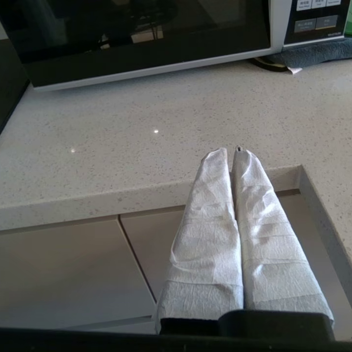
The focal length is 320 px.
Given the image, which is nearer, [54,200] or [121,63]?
[54,200]

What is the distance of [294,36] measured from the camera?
445mm

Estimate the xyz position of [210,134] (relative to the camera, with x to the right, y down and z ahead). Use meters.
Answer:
(0.043, -0.052, 0.386)

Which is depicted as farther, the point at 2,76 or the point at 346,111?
the point at 2,76

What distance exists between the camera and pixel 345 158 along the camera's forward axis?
31.9cm

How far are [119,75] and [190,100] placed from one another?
116mm

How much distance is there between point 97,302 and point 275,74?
0.45 metres

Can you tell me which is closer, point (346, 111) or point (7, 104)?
point (346, 111)

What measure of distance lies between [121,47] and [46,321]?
462mm

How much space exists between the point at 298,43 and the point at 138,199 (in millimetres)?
338

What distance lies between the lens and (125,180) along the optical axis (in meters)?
0.35

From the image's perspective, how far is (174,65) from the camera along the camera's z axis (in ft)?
1.53

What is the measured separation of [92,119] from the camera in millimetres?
456

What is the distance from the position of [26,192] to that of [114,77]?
0.689 ft

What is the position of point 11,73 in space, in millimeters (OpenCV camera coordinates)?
(-296, -186, 580)

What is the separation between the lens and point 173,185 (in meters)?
0.34

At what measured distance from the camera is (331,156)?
323 mm

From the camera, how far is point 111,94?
1.627 ft

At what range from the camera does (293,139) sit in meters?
0.35

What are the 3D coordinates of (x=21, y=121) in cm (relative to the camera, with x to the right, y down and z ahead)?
(-23.1, -8.2, 48.6)
